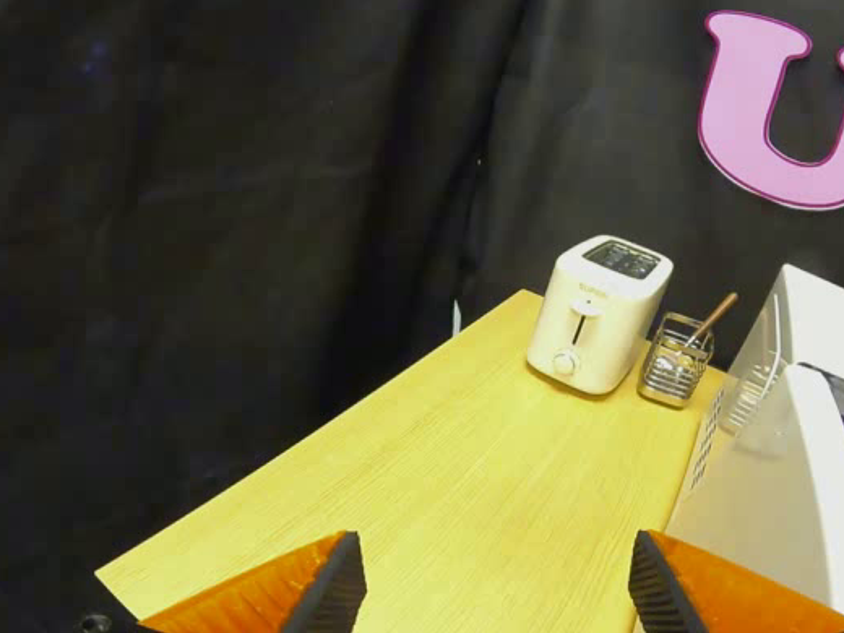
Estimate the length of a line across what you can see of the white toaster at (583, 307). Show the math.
Actual size ≈ 11.7 cm
Endpoints: (545, 292), (645, 333)
Size in pixels = sqrt((645 - 545)^2 + (333 - 292)^2) = 108 px
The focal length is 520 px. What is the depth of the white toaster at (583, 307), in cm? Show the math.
Distance = focal length * actual size / size in pixels = 520 * 11.7 / 108 = 56.3 cm
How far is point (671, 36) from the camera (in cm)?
65.7
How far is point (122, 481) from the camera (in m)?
0.427
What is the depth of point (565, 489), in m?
0.437
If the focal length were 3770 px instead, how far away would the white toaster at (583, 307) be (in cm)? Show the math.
Distance = focal length * actual size / size in pixels = 3770 * 11.7 / 108 = 408.4 cm
